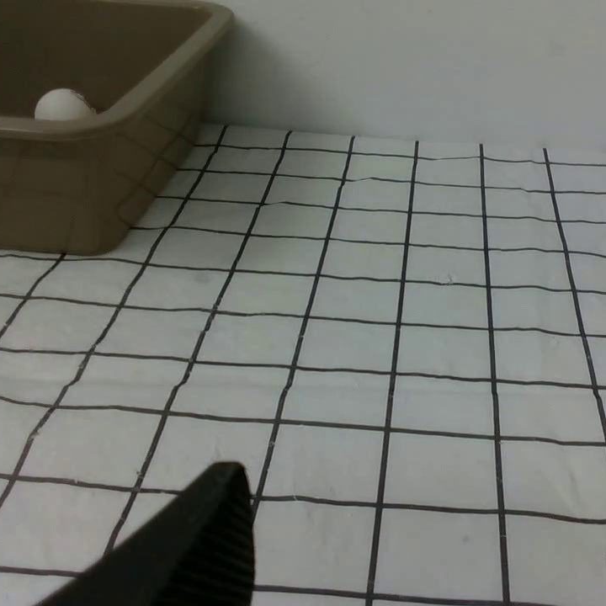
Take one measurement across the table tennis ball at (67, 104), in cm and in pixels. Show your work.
Actual size: about 3.1 cm
Edge pixels: (36, 104), (88, 104)
Apparent size = 88 - 36 = 52 px
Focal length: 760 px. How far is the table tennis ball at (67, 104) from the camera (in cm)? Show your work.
Distance from the camera = focal length * actual size / apparent size = 760 * 3.1 / 52 = 45.3 cm
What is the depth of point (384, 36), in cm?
53.6
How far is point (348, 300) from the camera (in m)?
0.408
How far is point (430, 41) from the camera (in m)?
0.535
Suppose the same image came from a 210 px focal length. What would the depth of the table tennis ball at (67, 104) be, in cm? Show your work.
Distance from the camera = focal length * actual size / apparent size = 210 * 3.1 / 52 = 12.5 cm
